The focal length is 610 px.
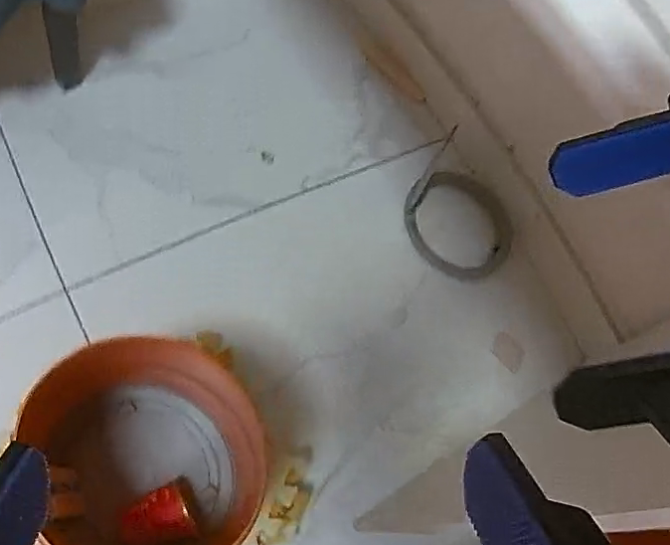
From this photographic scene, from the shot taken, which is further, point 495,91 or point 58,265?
point 495,91

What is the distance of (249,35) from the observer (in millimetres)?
1112

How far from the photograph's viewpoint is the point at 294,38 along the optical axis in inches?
44.96

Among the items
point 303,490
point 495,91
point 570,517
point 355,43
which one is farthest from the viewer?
point 355,43

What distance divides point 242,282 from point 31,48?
23.29 inches

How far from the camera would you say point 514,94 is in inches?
39.50

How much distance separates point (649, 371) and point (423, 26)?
1.121 metres

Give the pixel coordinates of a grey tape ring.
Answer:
(456, 234)

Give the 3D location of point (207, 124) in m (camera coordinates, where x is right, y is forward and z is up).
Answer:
(-0.213, 1.004, 0.252)

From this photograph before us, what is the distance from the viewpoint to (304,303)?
36.56 inches

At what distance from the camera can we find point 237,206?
95.9 centimetres

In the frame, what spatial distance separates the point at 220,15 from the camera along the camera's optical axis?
111.2 cm

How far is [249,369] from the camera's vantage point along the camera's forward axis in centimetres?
86.4

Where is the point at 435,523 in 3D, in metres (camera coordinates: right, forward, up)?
(0.112, 0.603, -0.262)

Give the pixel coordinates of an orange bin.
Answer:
(242, 443)

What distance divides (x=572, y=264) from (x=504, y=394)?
260 mm

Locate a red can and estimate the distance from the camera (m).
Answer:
(157,513), 0.623 m

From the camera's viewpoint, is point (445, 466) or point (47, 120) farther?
point (47, 120)

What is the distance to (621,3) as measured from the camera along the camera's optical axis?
0.260 m

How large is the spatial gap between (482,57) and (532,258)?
1.231 feet
